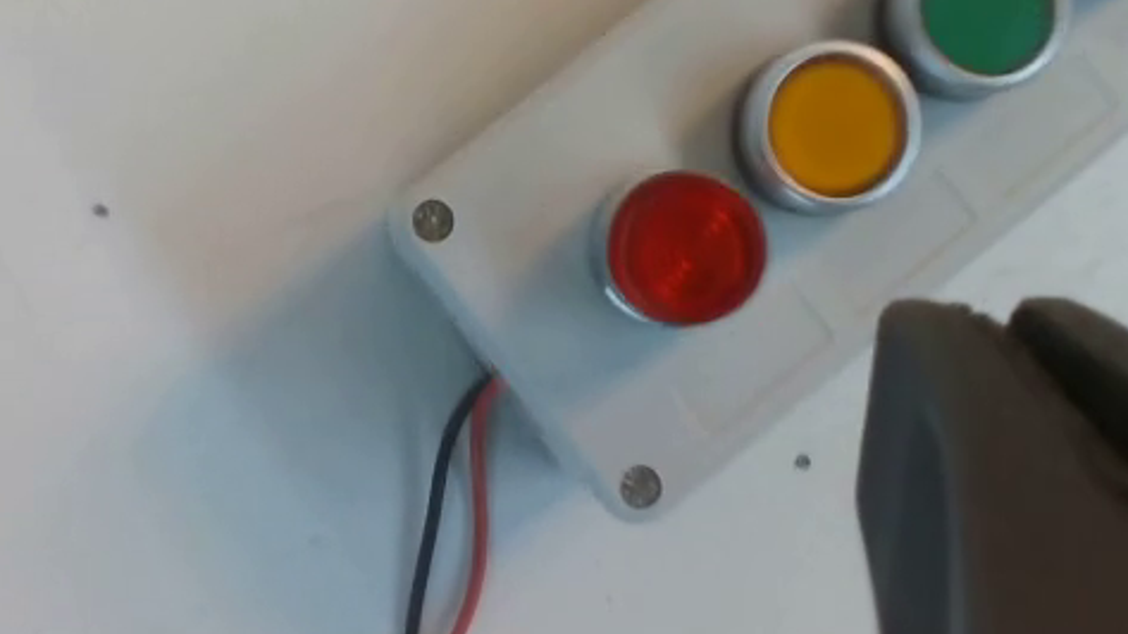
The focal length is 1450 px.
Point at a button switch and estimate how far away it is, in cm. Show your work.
Pixel: (685, 246)
Edge pixels: (679, 170), (679, 327)
Apparent size = 327 - 170 = 157 px
Physical size ≈ 2.6 cm
Distance from the camera = focal length · physical size / apparent size = 1450 · 2.6 / 157 = 24.0 cm
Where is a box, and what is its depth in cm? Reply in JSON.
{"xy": [513, 227], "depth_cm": 26.5}
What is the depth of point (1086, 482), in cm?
8.8
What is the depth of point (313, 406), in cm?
32.9
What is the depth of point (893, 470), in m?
0.11
